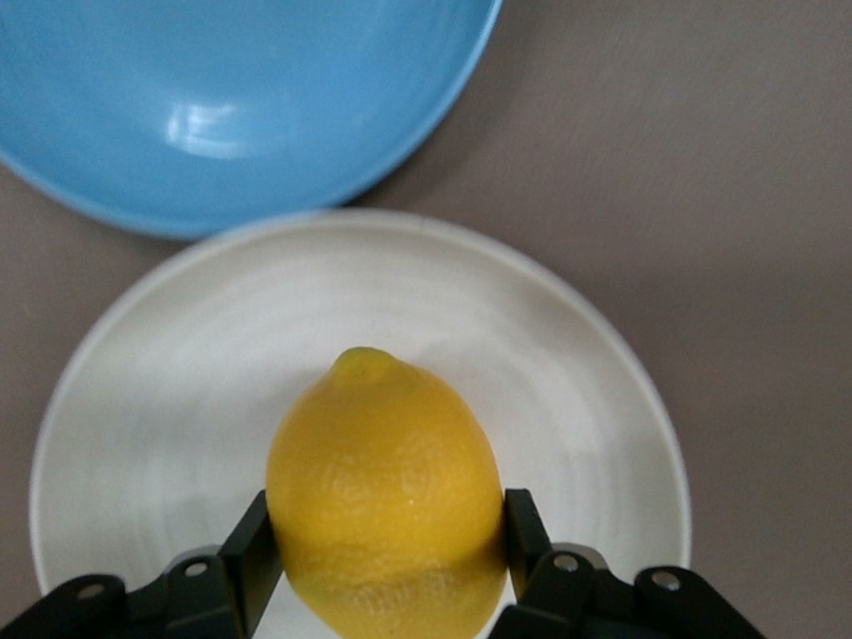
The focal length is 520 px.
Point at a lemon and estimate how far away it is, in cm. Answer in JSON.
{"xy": [386, 493], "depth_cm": 12.4}
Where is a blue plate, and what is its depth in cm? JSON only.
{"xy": [188, 119], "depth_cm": 18.2}
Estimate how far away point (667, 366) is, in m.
0.20
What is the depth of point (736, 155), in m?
0.18
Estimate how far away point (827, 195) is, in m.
0.19
